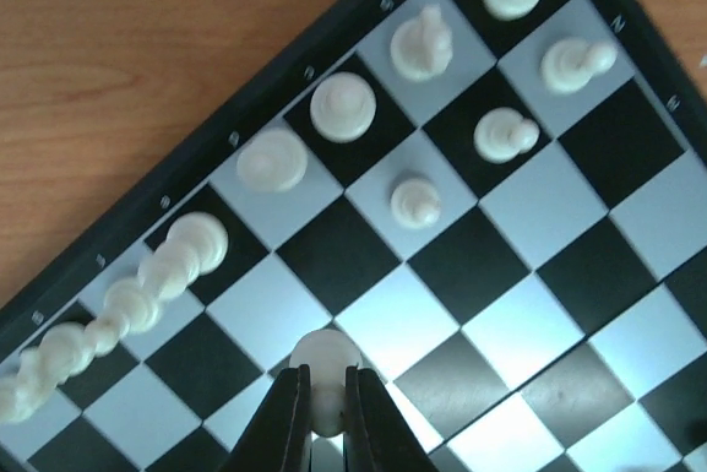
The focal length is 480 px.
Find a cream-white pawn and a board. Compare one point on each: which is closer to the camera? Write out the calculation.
Cream-white pawn: pixel (574, 60), depth ≈ 14.0 cm
Board: pixel (539, 330), depth ≈ 16.7 cm
Comparison: 14.0 < 16.7
Closer to the camera: cream-white pawn
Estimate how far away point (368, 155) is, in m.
0.156
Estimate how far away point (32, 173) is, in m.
0.175
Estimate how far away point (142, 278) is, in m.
0.122
